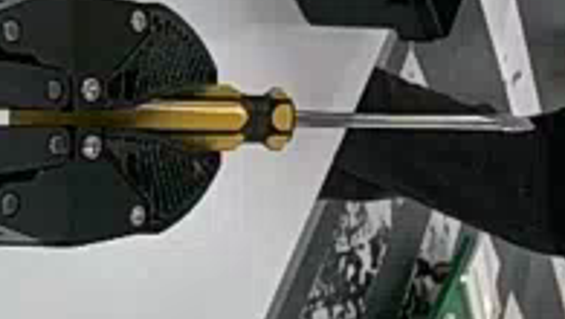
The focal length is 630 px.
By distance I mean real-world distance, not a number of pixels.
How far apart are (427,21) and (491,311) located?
297.7 cm

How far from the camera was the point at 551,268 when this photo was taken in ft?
18.108

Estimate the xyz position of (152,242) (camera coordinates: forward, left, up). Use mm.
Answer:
(499, 92, -60)

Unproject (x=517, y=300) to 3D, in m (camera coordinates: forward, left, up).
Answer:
(4.454, -1.713, -1.040)

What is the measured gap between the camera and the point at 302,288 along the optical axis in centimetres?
207.4

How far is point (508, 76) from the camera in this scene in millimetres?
3857

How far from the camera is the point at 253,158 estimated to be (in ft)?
1.925

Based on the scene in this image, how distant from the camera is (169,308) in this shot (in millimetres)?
520

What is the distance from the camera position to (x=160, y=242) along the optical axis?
50.6 centimetres

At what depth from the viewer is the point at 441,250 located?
310.8 centimetres

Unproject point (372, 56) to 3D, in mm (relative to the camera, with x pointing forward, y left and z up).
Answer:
(746, -108, 124)

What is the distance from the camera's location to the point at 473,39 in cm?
326.6

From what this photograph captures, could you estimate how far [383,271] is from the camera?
8.429 ft
